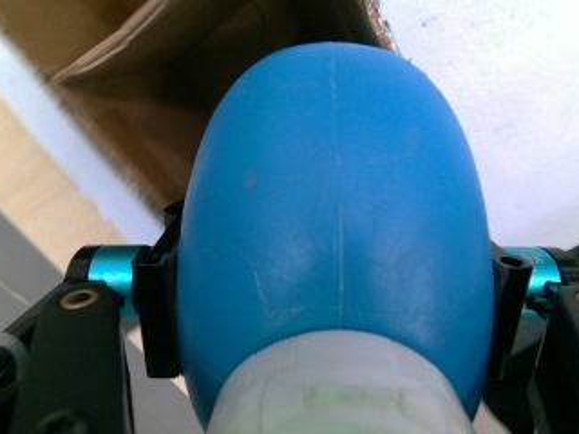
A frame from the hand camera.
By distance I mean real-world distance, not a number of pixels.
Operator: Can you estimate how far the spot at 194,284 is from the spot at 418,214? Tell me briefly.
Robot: roughly 4.5 cm
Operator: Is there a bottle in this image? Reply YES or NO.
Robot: YES
